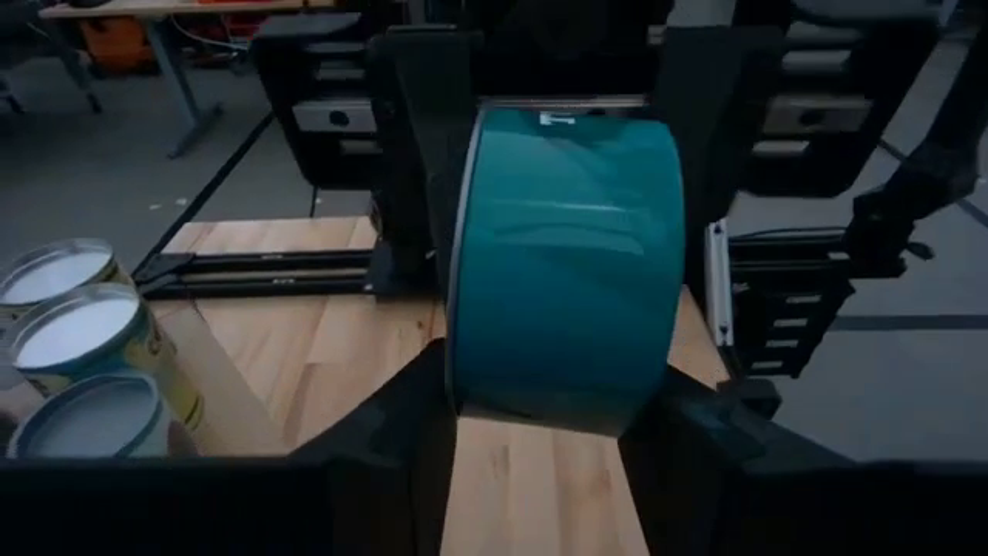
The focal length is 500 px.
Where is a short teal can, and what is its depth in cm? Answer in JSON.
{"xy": [567, 244], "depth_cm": 7.8}
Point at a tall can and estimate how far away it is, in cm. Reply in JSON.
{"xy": [87, 334], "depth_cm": 27.6}
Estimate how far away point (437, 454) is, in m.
0.078
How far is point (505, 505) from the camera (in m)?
0.441
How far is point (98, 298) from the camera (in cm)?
29.8
